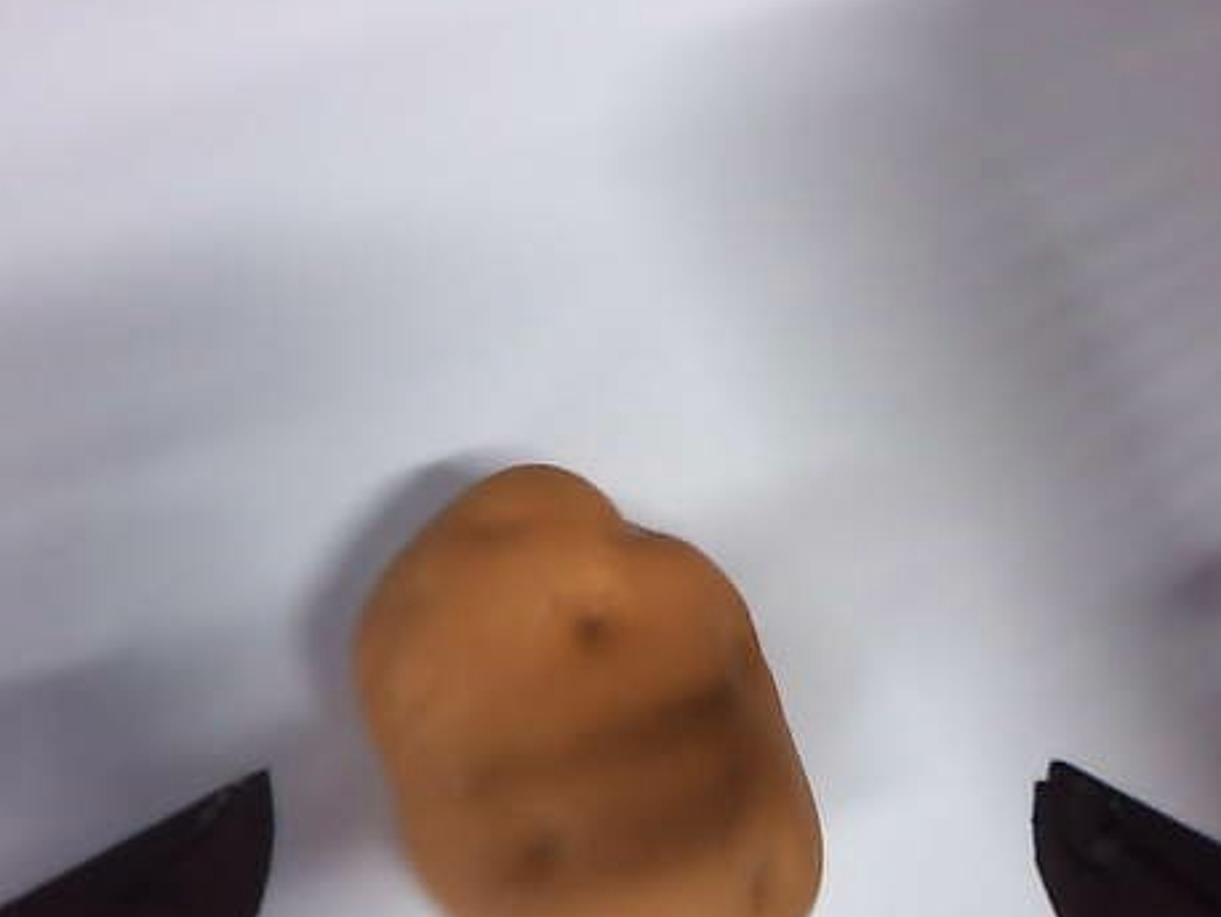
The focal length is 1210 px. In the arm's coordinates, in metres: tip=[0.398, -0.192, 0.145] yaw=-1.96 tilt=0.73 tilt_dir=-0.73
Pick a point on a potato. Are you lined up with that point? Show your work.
Potato: pixel (590, 737)
Where the gripper would land if lowered vertically: (554, 855)
Offset right in the image ≈ 0.005 m
Offset up in the image ≈ 0.018 m
Image right, in the arm's axes = (cos(yaw), sin(yaw)) = (cos(-1.96), sin(-1.96)) = (-0.379, -0.925)
Image up, in the arm's axes = (-sin(yaw), cos(yaw)) = (0.925, -0.379)
Move = offset right · image right + offset up · image up = 0.005 · (-0.379, -0.925) + 0.018 · (0.925, -0.379) = (0.015, -0.011) m
Goal = tip + move = (0.398, -0.192) + (0.015, -0.011) = (0.413, -0.203) m
Distance to move = √(0.015² + (-0.011)²) = 0.019 m
Lined up (within 0.02 m)? 0.019 < 0.02, so yes
